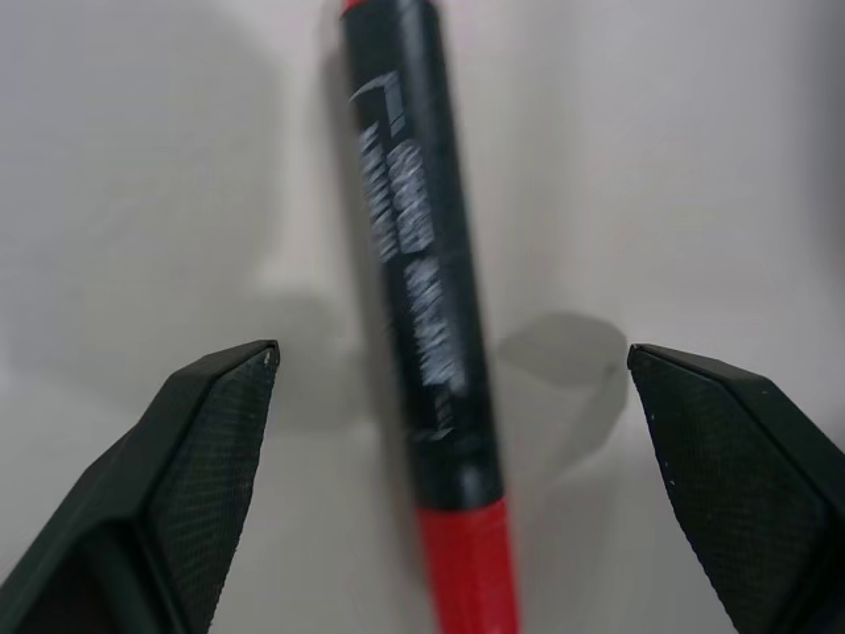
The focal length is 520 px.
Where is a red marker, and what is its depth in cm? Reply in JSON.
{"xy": [398, 66], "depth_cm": 8.2}
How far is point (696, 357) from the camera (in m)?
0.088
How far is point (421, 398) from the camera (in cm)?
9.3
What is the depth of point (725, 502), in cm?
7.3
